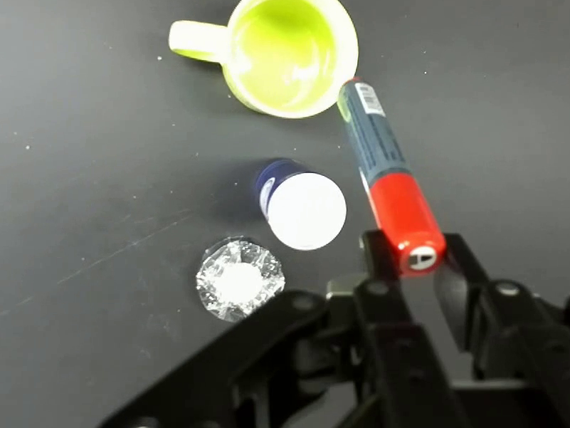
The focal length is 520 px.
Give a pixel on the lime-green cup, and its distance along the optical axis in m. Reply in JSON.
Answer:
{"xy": [290, 55], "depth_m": 0.375}

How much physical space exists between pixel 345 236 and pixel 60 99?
0.258 m

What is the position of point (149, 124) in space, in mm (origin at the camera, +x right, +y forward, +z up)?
(-107, 425, 72)

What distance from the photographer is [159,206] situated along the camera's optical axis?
439mm

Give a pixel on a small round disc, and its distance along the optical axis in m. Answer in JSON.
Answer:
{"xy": [241, 280], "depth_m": 0.442}

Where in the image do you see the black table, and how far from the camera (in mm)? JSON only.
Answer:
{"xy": [41, 235], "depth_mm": 429}

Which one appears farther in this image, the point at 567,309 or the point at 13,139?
the point at 13,139

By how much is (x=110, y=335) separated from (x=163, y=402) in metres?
0.391

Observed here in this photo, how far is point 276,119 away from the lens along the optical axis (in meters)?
0.439

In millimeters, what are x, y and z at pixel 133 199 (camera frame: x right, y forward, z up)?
(-123, 435, 12)

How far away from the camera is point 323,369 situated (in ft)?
0.399

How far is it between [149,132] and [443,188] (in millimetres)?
265

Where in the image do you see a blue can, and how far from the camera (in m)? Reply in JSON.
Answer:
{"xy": [306, 209], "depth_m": 0.350}

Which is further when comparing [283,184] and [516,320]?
[283,184]

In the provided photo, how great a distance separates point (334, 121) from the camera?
448 millimetres

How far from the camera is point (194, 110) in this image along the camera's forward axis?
1.404ft

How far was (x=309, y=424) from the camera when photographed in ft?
1.681

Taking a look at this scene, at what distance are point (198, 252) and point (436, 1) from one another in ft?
0.976

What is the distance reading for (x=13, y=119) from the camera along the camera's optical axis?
16.07 inches

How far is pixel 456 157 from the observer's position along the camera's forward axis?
1.555ft

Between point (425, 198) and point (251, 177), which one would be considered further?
point (425, 198)
